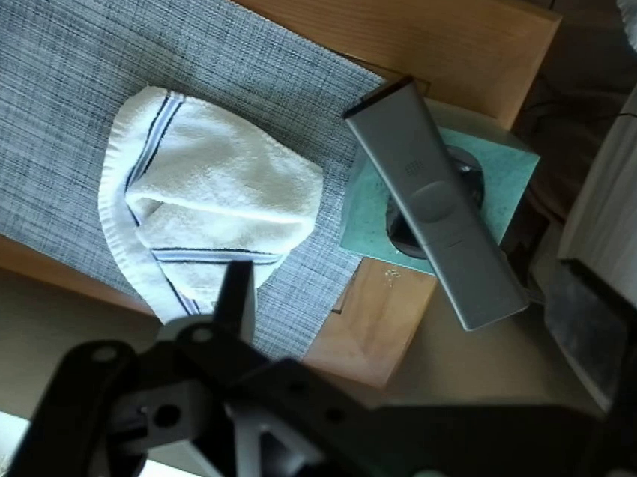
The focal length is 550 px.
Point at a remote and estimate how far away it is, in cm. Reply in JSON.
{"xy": [440, 199], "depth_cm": 39.7}
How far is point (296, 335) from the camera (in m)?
0.65
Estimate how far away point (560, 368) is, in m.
1.02
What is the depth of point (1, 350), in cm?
64.0
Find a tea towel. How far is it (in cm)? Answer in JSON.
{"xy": [221, 193], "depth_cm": 53.7}
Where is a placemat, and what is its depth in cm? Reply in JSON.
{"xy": [64, 34], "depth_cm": 51.8}
